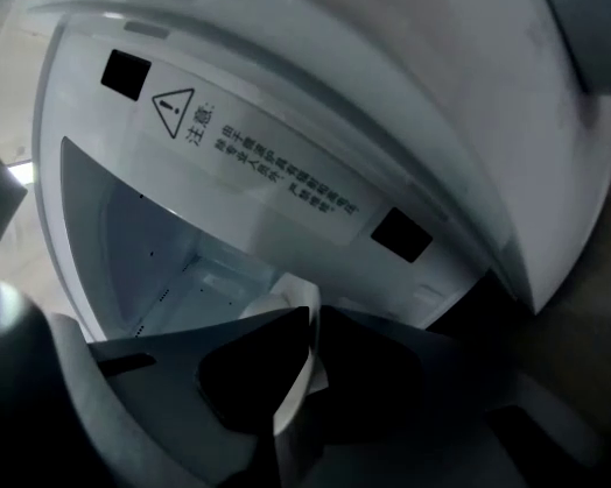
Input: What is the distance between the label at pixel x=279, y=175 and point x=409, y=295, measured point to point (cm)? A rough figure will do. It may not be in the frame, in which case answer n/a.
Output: approximately 7 centimeters
